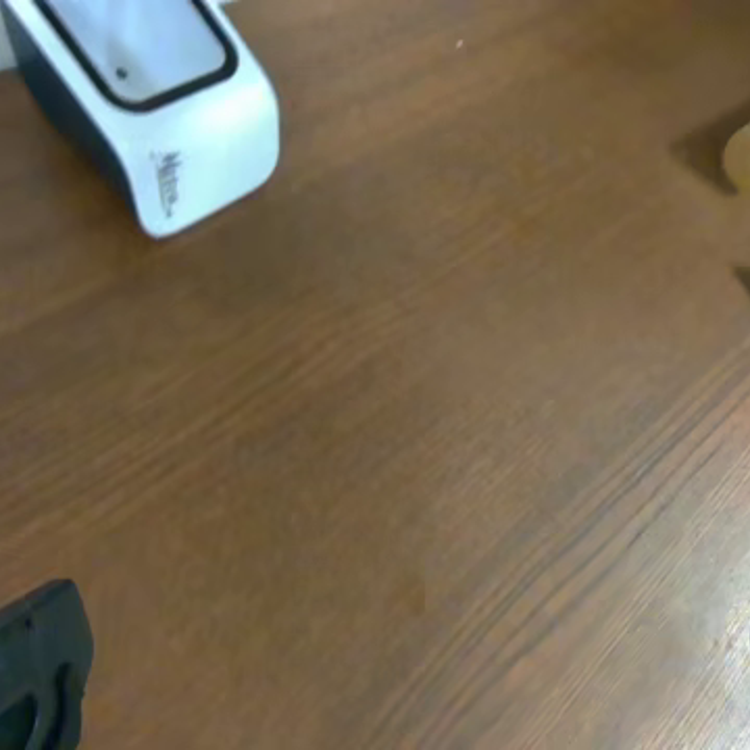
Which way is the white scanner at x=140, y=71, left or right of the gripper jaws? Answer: left
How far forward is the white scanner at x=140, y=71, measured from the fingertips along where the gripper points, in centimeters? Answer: 26.7
